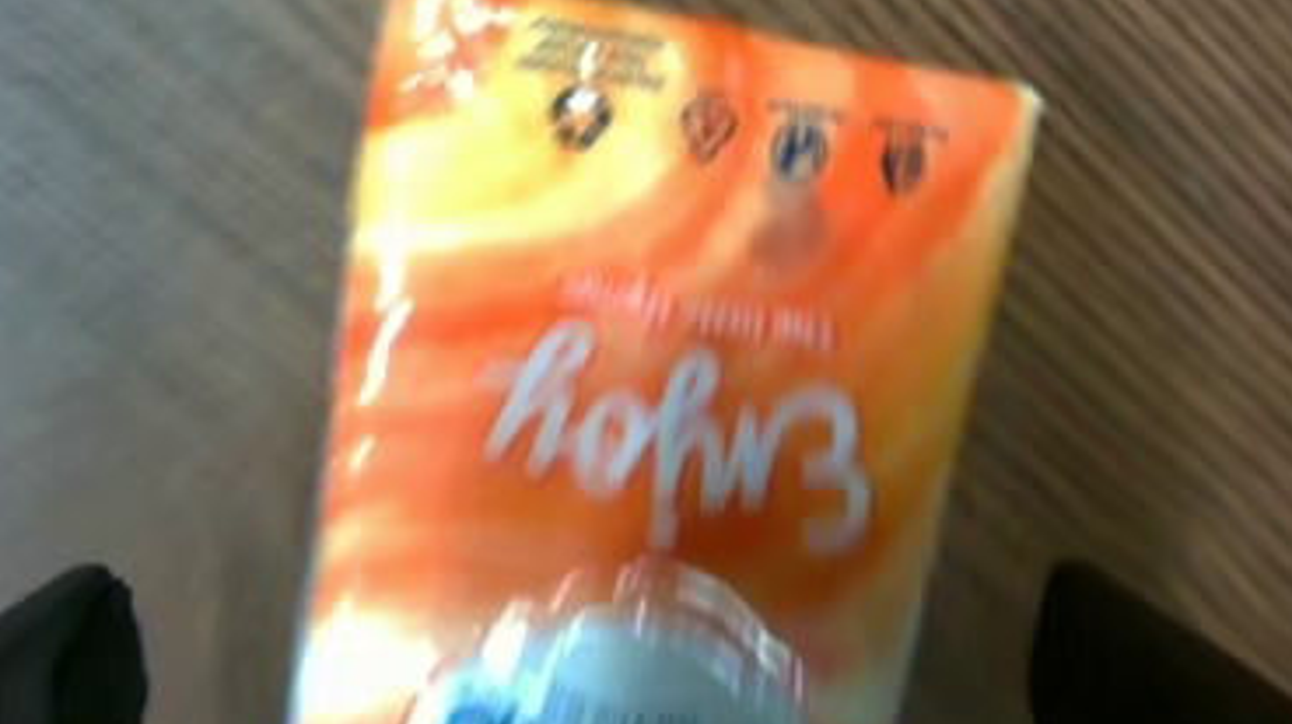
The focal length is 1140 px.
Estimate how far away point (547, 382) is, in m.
0.090
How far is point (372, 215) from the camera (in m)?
0.090
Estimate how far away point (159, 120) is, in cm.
11.1
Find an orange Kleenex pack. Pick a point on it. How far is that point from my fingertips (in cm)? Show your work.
Where the fingertips would meet: pixel (575, 628), depth ≈ 9.5 cm
Orange Kleenex pack: pixel (681, 204), depth ≈ 8.8 cm
Forward = object depth - fingertip depth = 8.8 - 9.5 = -0.7 cm
Right of the fingertips ≈ 0.8 cm
Down from the fingertips ≈ -3.5 cm
Distance = sqrt(forward^2 + right^2 + down^2) = sqrt((-0.7)^2 + 0.8^2 + (-3.5)^2) = 3.7 cm
